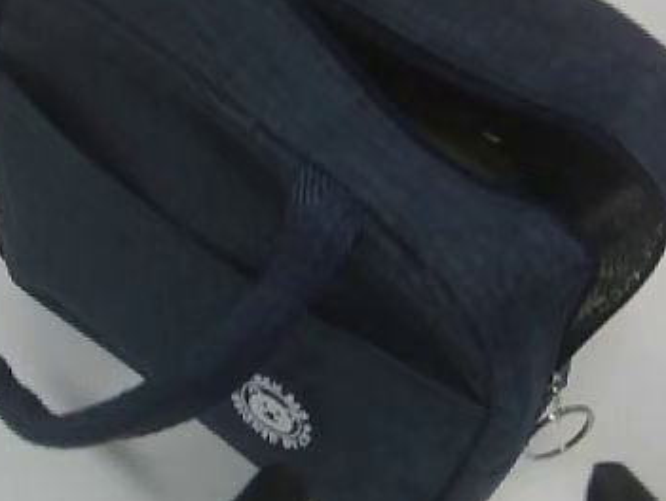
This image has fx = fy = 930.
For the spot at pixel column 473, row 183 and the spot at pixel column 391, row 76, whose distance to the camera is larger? the spot at pixel column 391, row 76
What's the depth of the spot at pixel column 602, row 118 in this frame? 27.9 centimetres
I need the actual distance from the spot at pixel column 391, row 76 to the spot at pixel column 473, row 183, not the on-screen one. 6.9 centimetres
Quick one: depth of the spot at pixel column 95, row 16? 25.8 centimetres
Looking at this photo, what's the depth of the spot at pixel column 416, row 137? 25.2 centimetres
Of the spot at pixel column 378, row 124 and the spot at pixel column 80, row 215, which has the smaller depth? the spot at pixel column 378, row 124
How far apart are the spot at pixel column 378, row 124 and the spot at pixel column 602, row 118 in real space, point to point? 7.6 centimetres
